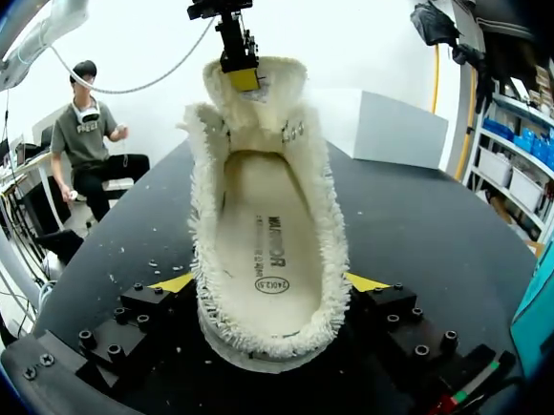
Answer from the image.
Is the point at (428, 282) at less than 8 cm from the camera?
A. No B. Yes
A
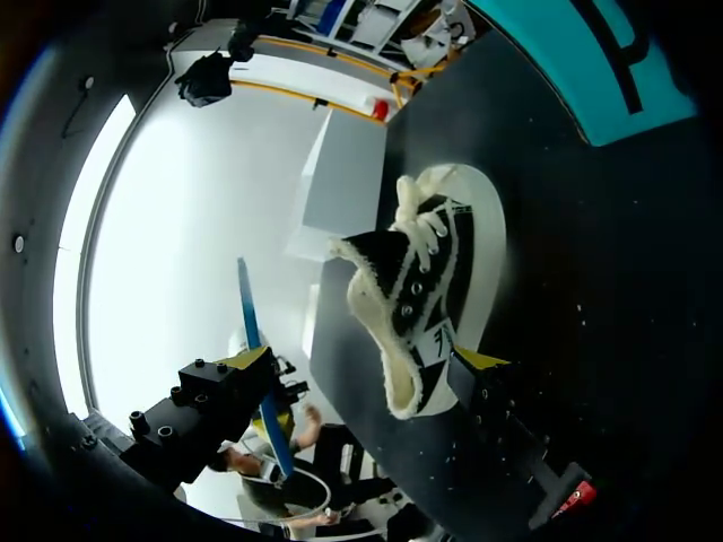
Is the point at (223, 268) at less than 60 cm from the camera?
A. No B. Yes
A
